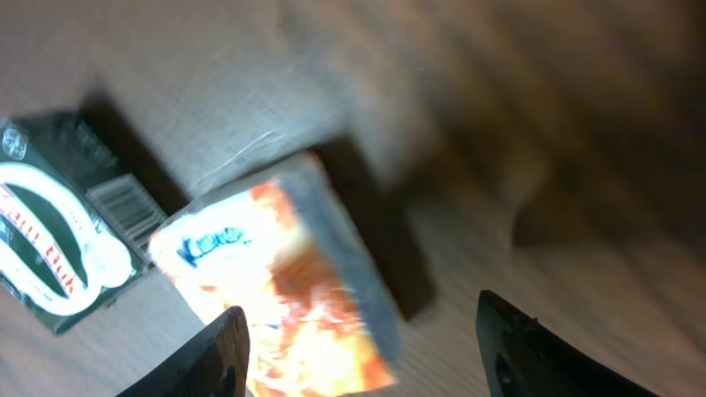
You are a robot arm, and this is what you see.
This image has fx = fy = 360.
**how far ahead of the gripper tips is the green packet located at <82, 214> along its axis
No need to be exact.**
28 mm

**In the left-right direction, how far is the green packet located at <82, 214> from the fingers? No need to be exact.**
86 mm left

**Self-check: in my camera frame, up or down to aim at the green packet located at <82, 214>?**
up

